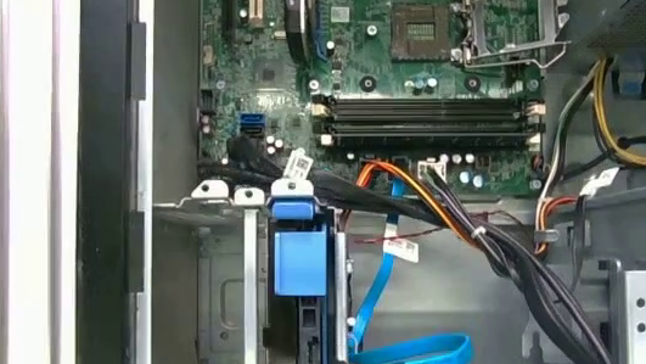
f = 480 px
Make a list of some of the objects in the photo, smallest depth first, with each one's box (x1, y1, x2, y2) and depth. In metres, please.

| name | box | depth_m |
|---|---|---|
| blue plastic latch | [271, 198, 315, 220] | 0.196 |
| blue plastic latch | [274, 229, 327, 297] | 0.200 |
| black cable bundle | [200, 135, 442, 226] | 0.289 |
| black RAM slot | [316, 99, 541, 151] | 0.340 |
| blue plastic latch | [619, 75, 645, 99] | 0.356 |

